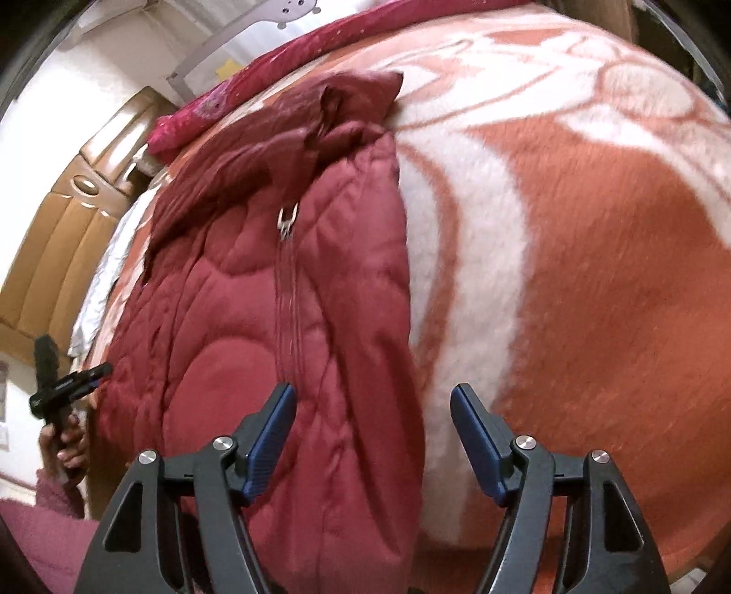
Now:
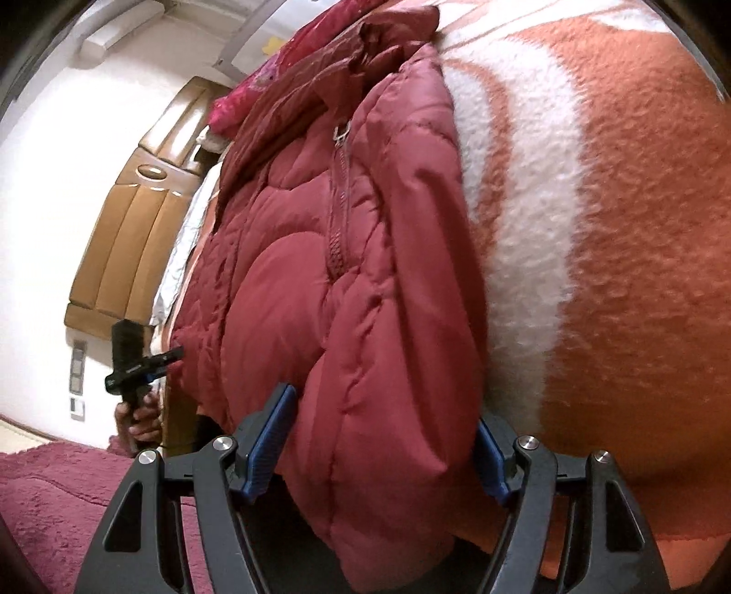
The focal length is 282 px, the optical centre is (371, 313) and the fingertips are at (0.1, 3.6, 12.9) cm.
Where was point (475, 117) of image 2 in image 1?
[424, 238]
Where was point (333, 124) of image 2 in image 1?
[279, 206]
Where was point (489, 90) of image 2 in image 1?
[442, 204]
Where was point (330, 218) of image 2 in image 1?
[279, 334]
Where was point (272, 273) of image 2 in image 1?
[222, 384]
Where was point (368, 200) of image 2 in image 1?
[319, 328]
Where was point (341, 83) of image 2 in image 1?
[294, 163]
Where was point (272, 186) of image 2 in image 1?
[210, 259]
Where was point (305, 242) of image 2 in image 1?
[255, 357]
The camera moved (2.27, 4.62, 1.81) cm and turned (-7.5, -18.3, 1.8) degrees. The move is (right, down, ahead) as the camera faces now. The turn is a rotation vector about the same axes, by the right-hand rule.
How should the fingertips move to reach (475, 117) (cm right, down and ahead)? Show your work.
Match in image 1: (424, 238)
Lens distortion: too large to triangulate
Depth ~ 12.9 cm
Right of the camera ~ 6.2 cm
Down from the camera ~ -11.7 cm
From the fingertips = (right, down, depth) - fingertips = (6.2, -11.7, 12.9) - (0.1, 3.6, 12.9) = (6.1, -15.3, 0.0) cm
Between the fingers? no
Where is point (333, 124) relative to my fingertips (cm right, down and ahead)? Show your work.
Match in image 1: (279, 206)
Lens distortion: too large to triangulate
Depth ~ 21.0 cm
Right of the camera ~ -3.4 cm
Down from the camera ~ -17.1 cm
From the fingertips = (right, down, depth) - fingertips = (-3.4, -17.1, 21.0) - (0.1, 3.6, 12.9) = (-3.5, -20.7, 8.1) cm
Between the fingers? no
